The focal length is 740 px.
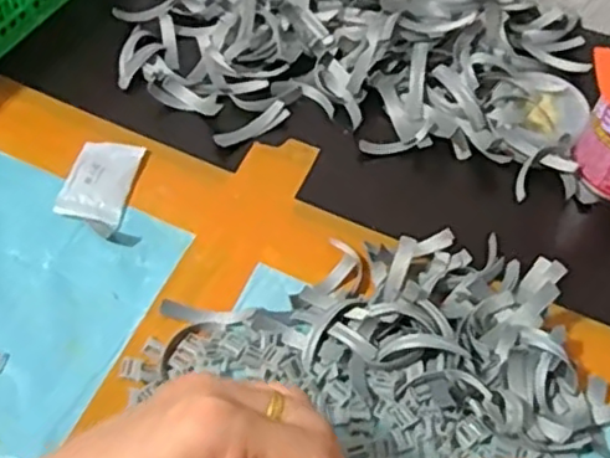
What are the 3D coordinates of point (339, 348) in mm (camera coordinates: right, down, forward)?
(19, 64, 394)

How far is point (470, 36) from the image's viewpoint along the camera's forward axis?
537 millimetres

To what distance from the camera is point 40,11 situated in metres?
0.565

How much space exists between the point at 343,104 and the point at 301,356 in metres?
0.201

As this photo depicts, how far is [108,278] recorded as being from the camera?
42.5cm

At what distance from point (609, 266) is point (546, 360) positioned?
176 millimetres

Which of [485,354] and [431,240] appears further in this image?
[431,240]

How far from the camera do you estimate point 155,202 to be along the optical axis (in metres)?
0.460

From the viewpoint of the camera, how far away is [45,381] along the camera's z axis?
15.14 inches

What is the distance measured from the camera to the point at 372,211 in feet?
1.565

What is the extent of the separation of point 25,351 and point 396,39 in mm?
322

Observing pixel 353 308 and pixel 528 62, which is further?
pixel 528 62

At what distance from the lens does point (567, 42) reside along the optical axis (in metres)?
0.580

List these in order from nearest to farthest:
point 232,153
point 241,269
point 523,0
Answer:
point 241,269 → point 232,153 → point 523,0

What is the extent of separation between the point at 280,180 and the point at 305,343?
12.6cm

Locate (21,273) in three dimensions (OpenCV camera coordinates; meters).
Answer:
(-0.164, 0.026, 0.423)

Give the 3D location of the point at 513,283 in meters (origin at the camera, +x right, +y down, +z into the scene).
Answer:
(0.123, 0.033, 0.441)

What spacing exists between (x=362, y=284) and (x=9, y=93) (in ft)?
0.921

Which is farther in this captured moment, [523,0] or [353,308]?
[523,0]

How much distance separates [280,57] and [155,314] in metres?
0.223

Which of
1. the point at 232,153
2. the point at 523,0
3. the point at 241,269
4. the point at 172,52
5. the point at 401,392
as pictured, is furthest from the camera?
the point at 523,0

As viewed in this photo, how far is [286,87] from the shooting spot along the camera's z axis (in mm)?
523

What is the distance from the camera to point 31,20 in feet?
1.838
